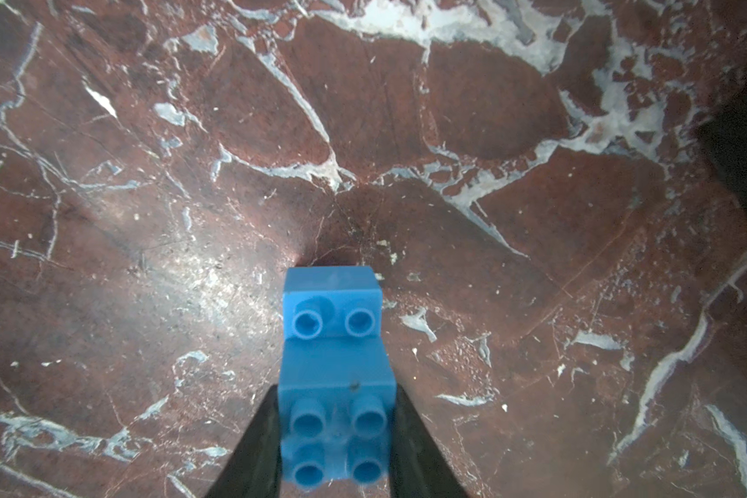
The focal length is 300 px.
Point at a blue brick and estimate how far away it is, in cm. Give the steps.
Pixel: (336, 395)
Edges: (279, 378), (393, 375)
Size in pixels = √((393 - 279)² + (378 - 375)²) = 114 px
Physical size ≈ 3.1 cm
Depth = focal length × physical size / size in pixels = 300 × 3.1 / 114 = 8.2 cm
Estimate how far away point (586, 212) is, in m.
0.155
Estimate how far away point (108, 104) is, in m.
0.125
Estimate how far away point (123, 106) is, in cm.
12.6
